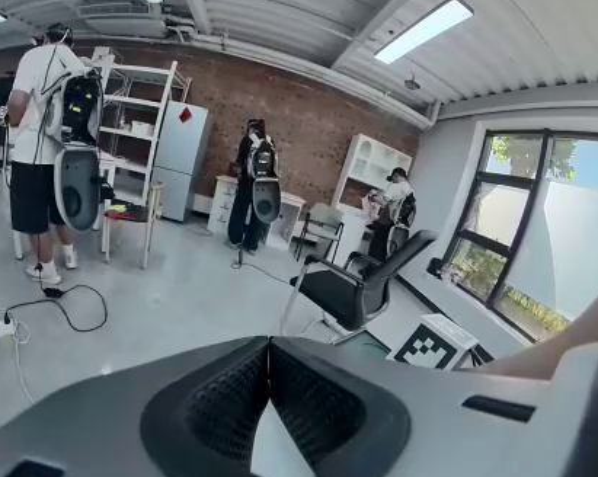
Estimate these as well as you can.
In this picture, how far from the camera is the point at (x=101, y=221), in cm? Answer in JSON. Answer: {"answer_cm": 179.2}
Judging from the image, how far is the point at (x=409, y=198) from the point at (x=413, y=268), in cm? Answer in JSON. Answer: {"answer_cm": 110.3}
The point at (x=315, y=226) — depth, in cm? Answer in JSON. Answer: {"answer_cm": 303.2}
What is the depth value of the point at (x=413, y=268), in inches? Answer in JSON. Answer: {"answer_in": 123.2}
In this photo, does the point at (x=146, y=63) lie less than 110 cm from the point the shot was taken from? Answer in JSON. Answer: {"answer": false}
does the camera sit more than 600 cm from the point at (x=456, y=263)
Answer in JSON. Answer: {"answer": false}
